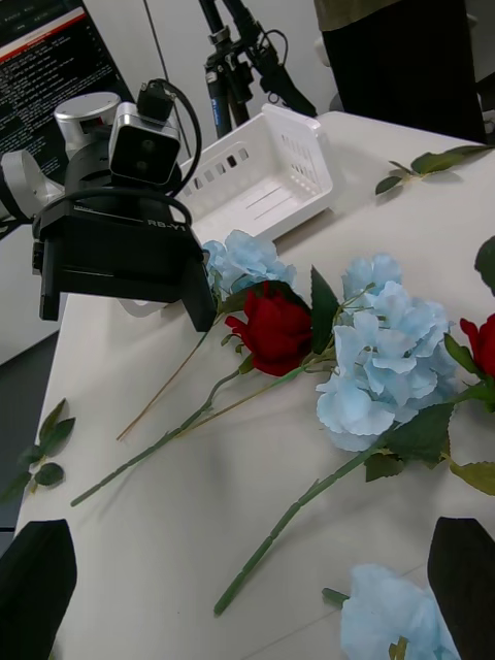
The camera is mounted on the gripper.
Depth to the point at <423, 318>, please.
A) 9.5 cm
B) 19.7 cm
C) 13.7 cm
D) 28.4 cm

D) 28.4 cm

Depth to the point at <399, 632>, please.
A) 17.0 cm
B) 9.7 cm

A) 17.0 cm

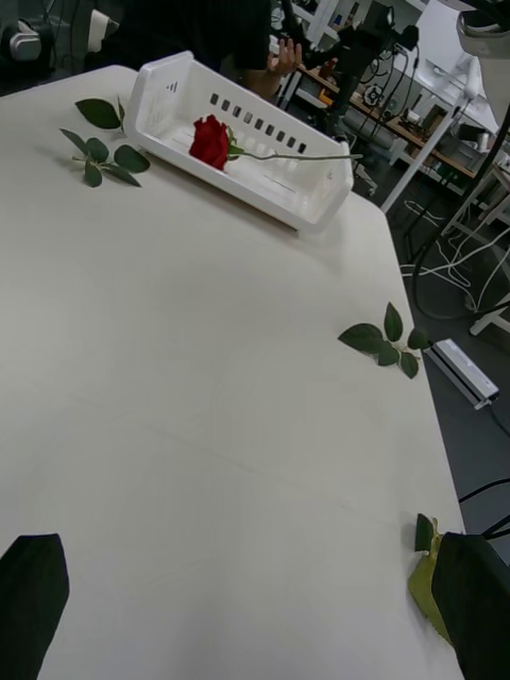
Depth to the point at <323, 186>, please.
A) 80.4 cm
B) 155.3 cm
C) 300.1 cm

A) 80.4 cm

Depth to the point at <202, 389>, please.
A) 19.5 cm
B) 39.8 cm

B) 39.8 cm

